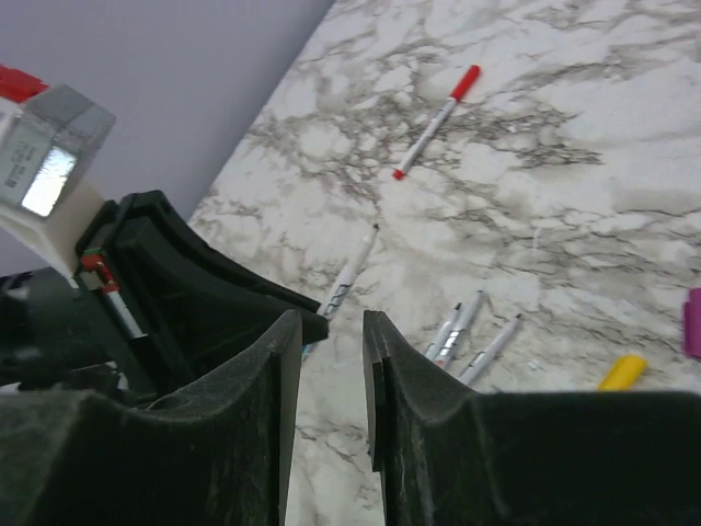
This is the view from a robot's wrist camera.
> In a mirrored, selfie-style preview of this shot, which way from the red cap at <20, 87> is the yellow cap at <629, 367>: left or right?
Left
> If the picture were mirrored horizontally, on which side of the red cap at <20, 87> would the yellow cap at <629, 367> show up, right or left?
Left
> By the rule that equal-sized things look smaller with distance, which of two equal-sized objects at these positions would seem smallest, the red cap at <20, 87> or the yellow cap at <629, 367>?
The yellow cap
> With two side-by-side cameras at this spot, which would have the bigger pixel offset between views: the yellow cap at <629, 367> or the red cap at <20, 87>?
The red cap
